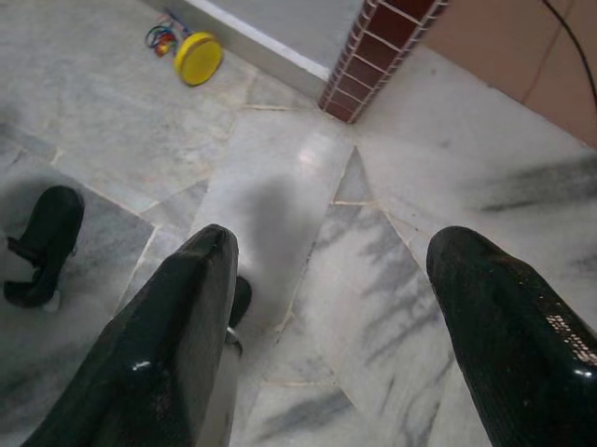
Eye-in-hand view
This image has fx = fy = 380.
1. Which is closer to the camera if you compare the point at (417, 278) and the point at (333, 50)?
the point at (333, 50)
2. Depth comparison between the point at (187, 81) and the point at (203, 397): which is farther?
the point at (187, 81)
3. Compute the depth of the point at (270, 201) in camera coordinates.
65.7 centimetres
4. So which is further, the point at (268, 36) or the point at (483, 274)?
the point at (268, 36)
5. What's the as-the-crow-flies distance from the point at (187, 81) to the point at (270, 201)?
24.3 centimetres
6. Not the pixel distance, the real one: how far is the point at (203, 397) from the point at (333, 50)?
54.3 centimetres
